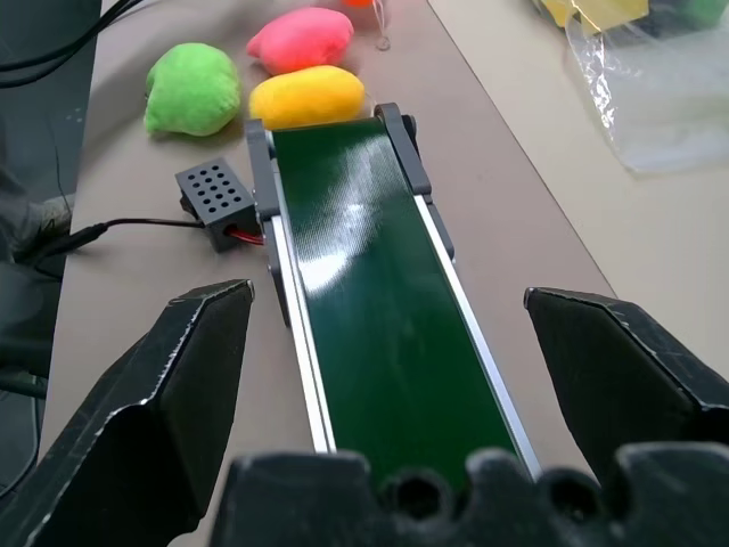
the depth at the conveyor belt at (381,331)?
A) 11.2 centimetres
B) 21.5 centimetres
B
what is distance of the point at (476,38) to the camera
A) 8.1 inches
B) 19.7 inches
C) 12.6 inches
B
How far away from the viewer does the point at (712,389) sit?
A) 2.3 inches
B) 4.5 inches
A
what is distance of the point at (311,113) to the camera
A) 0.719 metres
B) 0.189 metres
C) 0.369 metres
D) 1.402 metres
C
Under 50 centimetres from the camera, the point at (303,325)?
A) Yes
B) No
A
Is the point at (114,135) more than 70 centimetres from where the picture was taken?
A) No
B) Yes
A
